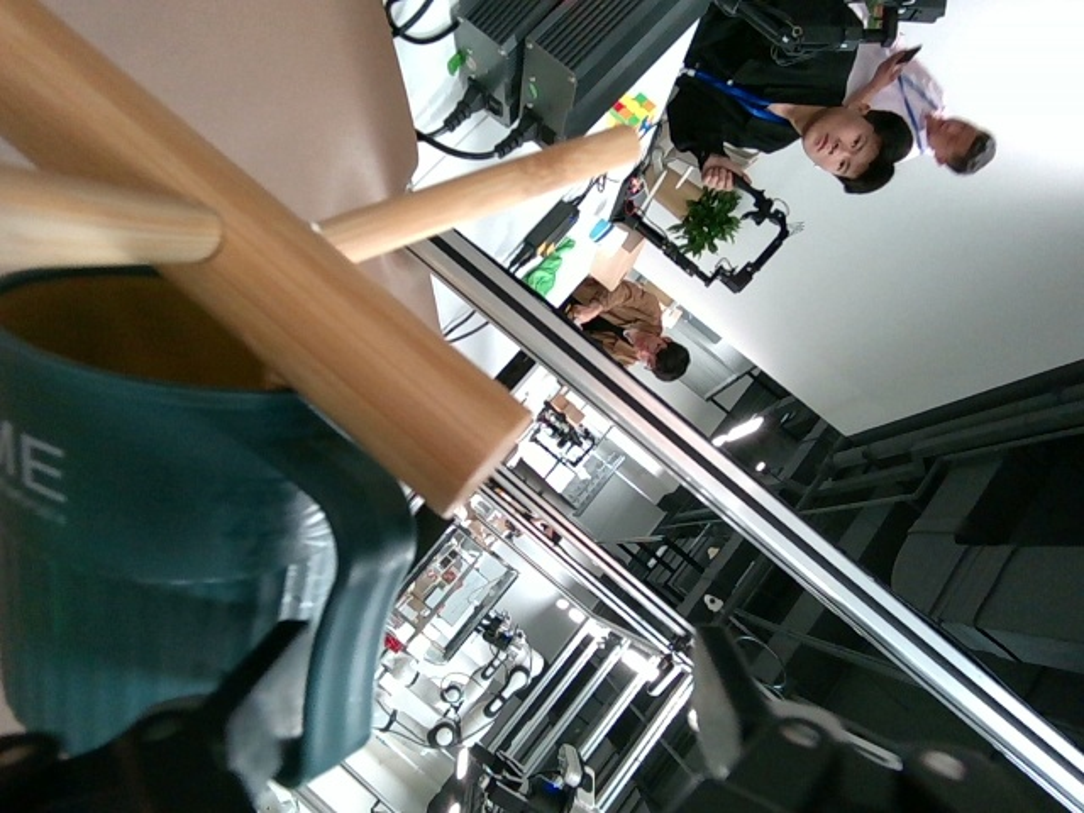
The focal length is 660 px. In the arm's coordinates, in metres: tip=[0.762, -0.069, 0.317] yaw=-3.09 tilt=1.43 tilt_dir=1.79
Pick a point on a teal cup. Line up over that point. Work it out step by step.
Teal cup: pixel (187, 508)
Going straight down, the gripper lands: left of the image
Offset right in the image ≈ -0.004 m
Offset up in the image ≈ 0.049 m
Image right, in the arm's axes = (cos(yaw), sin(yaw)) = (cos(-3.09), sin(-3.09)) = (-0.999, -0.052)
Image up, in the arm's axes = (-sin(yaw), cos(yaw)) = (0.052, -0.999)
Move = offset right * image right + offset up * image up = -0.004 * (-0.999, -0.052) + 0.049 * (0.052, -0.999) = (0.007, -0.049) m
Goal = tip + move = (0.762, -0.069) + (0.007, -0.049) = (0.769, -0.118) m
Length of the move = sqrt(0.007^2 + (-0.049)^2) = 0.049 m
Lined up before moving (within 0.02 m)? 0.049 >= 0.02, so no
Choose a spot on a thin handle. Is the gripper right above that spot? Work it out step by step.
Thin handle: pixel (58, 221)
Going straight down, the gripper lands: left of the image
Offset right in the image ≈ 0.028 m
Offset up in the image ≈ 0.094 m
Image right, in the arm's axes = (cos(yaw), sin(yaw)) = (cos(-3.09), sin(-3.09)) = (-0.999, -0.052)
Image up, in the arm's axes = (-sin(yaw), cos(yaw)) = (0.052, -0.999)
Move = offset right * image right + offset up * image up = 0.028 * (-0.999, -0.052) + 0.094 * (0.052, -0.999) = (-0.023, -0.095) m
Goal = tip + move = (0.762, -0.069) + (-0.023, -0.095) = (0.739, -0.164) m
Length of the move = sqrt((-0.023)^2 + (-0.095)^2) = 0.098 m
Lined up (within 0.02 m)? 0.098 >= 0.02, so no
